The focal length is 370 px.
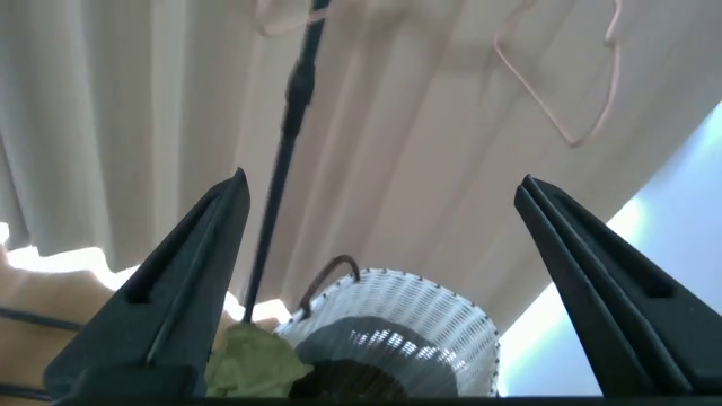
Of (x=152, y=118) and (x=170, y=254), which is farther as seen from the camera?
(x=152, y=118)

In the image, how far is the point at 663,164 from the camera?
71.0 cm

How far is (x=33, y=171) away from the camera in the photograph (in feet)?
2.71

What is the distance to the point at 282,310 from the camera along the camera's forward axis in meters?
1.09

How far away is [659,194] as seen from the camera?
28.08 inches

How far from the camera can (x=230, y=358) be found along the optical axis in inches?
17.45

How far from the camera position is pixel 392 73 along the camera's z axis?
712 mm

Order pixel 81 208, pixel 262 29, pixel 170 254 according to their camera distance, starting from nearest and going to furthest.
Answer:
pixel 170 254
pixel 262 29
pixel 81 208

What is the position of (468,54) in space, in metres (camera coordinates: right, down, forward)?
(0.207, -0.287, 0.695)

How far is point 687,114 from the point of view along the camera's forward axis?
0.68 meters

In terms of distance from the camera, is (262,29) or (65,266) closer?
(262,29)

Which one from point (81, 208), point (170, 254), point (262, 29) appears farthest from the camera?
point (81, 208)

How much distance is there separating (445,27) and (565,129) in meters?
0.35

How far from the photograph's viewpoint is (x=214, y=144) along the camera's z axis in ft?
2.62

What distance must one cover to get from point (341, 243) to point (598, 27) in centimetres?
72.5

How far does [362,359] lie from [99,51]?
0.84m

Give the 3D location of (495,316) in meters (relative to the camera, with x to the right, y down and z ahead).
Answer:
(0.401, 0.328, 1.082)

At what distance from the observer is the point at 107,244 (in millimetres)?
952

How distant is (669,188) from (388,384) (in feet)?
2.35

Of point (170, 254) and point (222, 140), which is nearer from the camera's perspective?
point (170, 254)

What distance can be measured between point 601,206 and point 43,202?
4.250ft

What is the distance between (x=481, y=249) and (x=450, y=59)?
0.53 metres

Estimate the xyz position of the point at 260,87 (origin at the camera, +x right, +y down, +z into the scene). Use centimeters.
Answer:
(-19.4, -22.9, 71.0)
